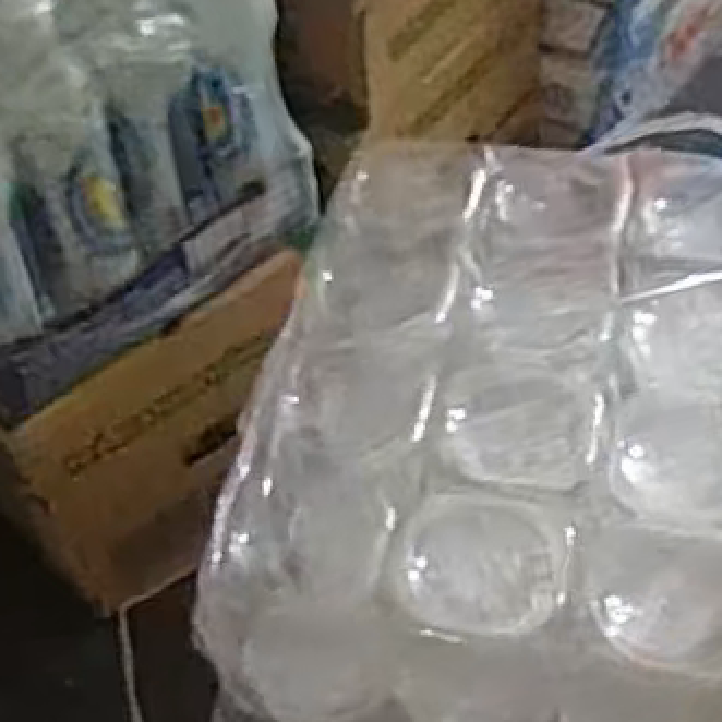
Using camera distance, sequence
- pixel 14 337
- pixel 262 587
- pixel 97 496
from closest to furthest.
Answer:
pixel 262 587 < pixel 14 337 < pixel 97 496

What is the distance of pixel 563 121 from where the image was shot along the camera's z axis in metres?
1.242

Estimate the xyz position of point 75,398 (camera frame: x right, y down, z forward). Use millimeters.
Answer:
(-186, 25, 863)

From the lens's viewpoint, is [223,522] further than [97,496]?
No

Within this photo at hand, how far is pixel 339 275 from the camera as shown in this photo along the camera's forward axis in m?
0.847

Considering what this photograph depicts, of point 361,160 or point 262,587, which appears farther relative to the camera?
point 361,160

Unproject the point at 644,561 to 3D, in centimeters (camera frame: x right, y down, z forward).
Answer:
(14.5, 10.3, 67.3)

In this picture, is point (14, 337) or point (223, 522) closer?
point (223, 522)

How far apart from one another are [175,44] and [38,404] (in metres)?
0.236

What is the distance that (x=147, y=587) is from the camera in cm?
96.5

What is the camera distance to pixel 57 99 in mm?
762

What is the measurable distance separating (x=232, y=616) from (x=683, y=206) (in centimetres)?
38.9

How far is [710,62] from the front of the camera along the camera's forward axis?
144.4 centimetres

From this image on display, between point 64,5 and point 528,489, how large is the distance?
370 millimetres

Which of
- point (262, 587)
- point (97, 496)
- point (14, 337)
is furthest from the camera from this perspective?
point (97, 496)

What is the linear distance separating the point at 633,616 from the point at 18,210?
41.4cm

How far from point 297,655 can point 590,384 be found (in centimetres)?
22.6

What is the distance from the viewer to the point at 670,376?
2.509 feet

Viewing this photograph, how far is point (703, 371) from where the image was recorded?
0.766 meters

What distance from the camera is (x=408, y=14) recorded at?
3.232 feet

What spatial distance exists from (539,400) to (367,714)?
0.672ft

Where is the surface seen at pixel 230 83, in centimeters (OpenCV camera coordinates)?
(-8.2, -17.0, 84.5)

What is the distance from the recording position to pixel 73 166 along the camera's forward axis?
0.784m
